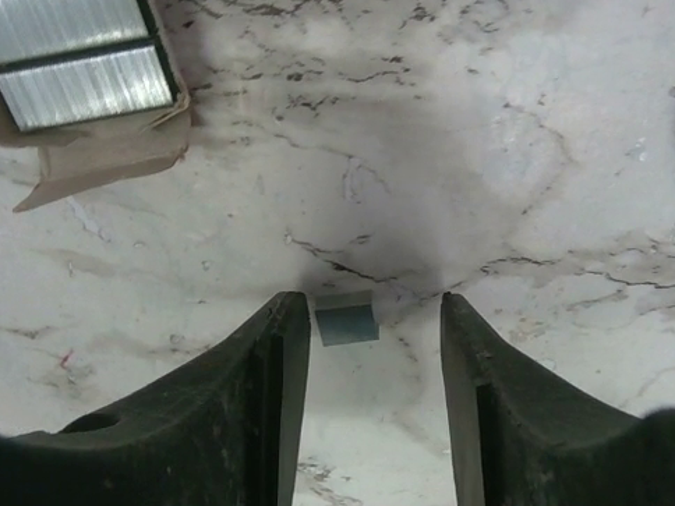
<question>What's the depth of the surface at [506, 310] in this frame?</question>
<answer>16.0 cm</answer>
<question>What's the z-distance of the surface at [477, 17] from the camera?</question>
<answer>12.1 cm</answer>
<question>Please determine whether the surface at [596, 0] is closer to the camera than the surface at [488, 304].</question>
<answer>yep</answer>
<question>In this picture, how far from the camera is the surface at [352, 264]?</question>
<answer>15.5 cm</answer>
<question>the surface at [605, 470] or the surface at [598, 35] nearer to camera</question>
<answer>the surface at [605, 470]</answer>
